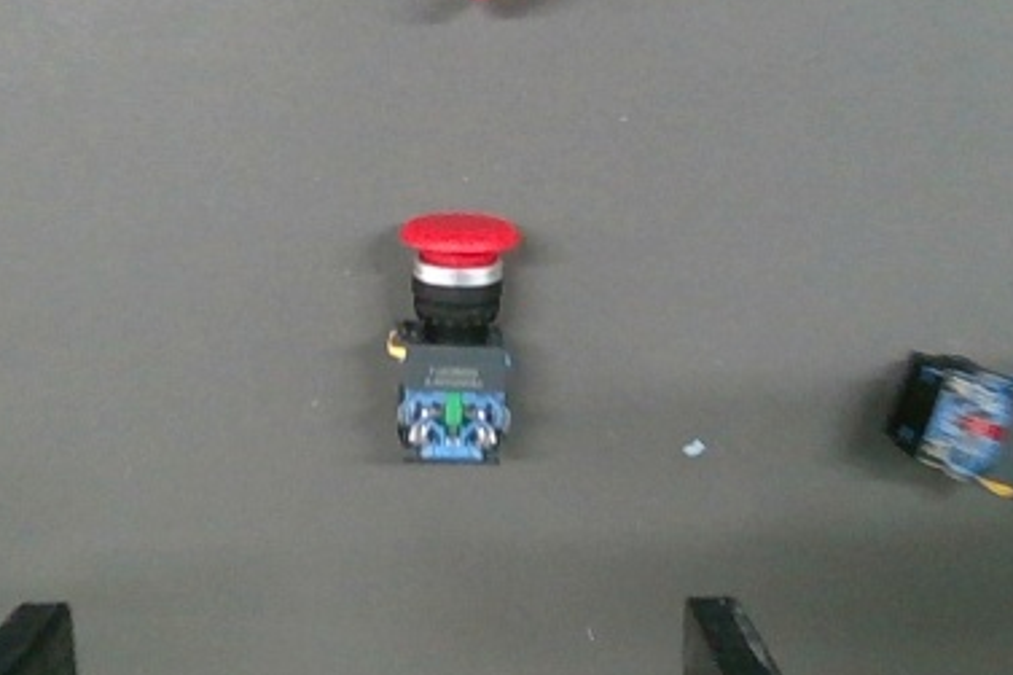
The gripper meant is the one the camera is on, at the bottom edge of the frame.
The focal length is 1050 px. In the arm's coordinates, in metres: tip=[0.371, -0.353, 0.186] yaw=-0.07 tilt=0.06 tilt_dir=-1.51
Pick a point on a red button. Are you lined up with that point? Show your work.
Red button: pixel (455, 348)
Where the gripper would land: (412, 387)
Offset right in the picture ≈ 0.014 m
Offset up in the picture ≈ 0.012 m
Picture right, in the arm's axes = (cos(yaw), sin(yaw)) = (cos(-0.07), sin(-0.07)) = (0.998, -0.070)
Picture up, in the arm's axes = (-sin(yaw), cos(yaw)) = (0.070, 0.998)
Move = offset right · picture right + offset up · picture up = 0.014 · (0.998, -0.070) + 0.012 · (0.070, 0.998) = (0.015, 0.011) m
Target = tip + move = (0.371, -0.353) + (0.015, 0.011) = (0.386, -0.342) m
Length of the move = √(0.015² + 0.011²) = 0.019 m
Lined up (within 0.02 m)? 0.019 < 0.02, so yes
